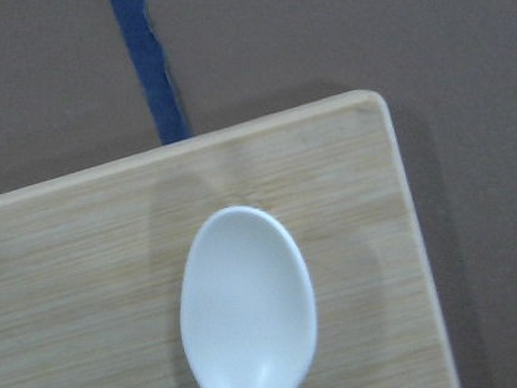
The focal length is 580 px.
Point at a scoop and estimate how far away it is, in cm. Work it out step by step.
Location: (246, 304)
Edges: (181, 318), (316, 318)
Apparent span = 316 - 181 = 135 px
Physical span ≈ 3.3 cm
Depth = focal length · physical span / apparent span = 580 · 3.3 / 135 = 14.2 cm
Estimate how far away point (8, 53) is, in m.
0.169
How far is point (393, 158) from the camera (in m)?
0.153
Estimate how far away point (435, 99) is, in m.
0.168
